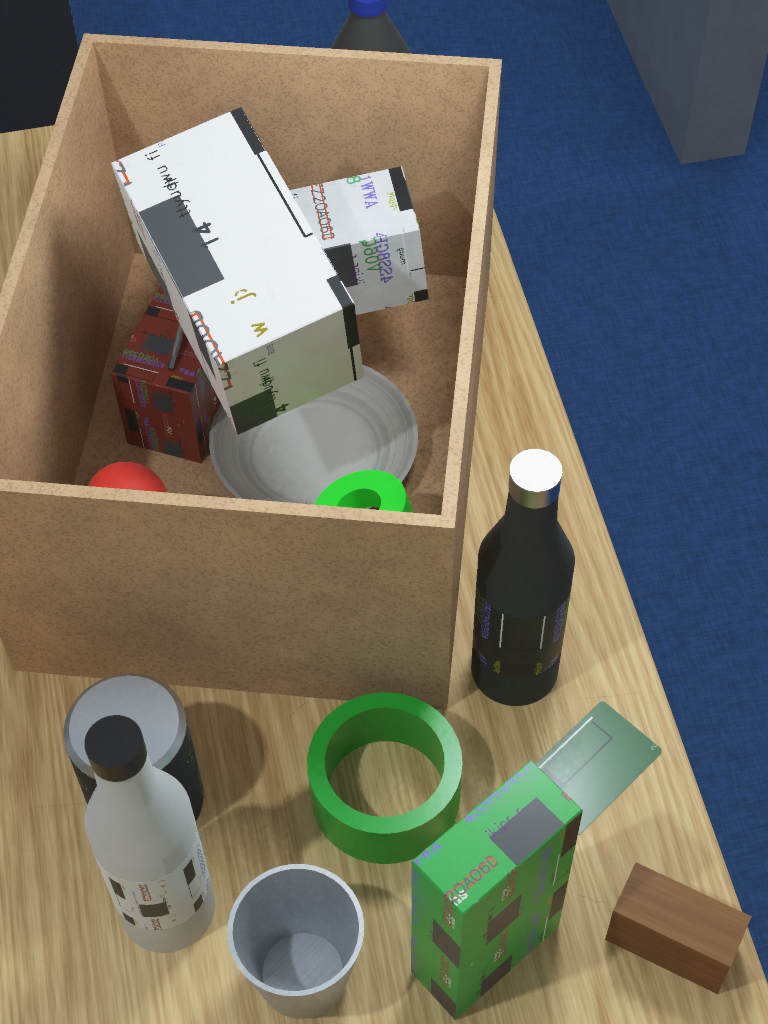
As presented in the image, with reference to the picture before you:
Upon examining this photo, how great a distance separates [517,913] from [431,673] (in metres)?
0.194

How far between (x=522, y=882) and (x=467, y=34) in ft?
7.031

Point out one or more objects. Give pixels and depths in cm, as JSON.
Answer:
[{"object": "card", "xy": [598, 760], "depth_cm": 108.8}, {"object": "bottle", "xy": [146, 841], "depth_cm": 89.5}]

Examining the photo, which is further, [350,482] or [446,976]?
[350,482]

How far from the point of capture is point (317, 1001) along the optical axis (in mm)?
951

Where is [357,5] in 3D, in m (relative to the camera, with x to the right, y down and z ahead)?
(-0.020, -0.376, 1.219)

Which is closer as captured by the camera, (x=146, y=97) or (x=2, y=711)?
(x=2, y=711)

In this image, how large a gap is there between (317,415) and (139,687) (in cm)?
32.2

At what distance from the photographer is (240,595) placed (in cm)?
101.7

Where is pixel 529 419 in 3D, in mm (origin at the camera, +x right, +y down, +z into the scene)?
(111, -71, 1251)

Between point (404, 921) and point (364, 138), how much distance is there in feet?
1.863

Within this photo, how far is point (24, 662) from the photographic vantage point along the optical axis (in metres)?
1.122

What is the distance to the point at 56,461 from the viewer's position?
3.828 ft

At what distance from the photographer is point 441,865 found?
0.863 m

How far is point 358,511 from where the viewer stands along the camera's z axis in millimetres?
938

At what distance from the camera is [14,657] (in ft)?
3.665

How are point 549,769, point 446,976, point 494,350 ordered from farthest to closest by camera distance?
point 494,350, point 549,769, point 446,976

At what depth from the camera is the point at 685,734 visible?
2030 millimetres
